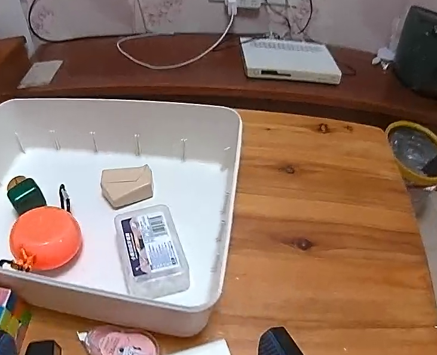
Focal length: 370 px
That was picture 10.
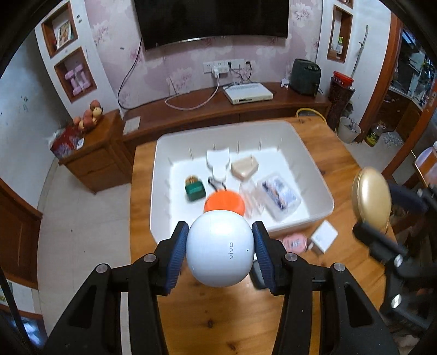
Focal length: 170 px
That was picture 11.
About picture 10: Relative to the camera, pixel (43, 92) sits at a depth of 112.3cm.
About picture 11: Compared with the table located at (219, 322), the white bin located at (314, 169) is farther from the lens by 7.0cm.
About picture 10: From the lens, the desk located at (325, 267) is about 37.7cm away.
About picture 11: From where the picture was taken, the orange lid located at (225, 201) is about 30.5cm away.
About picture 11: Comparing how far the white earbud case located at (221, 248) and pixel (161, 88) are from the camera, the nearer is the white earbud case located at (221, 248).
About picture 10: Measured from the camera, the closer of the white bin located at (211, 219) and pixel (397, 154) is the white bin located at (211, 219).
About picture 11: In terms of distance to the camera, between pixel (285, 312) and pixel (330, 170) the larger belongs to pixel (330, 170).
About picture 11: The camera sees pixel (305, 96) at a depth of 113.1cm.
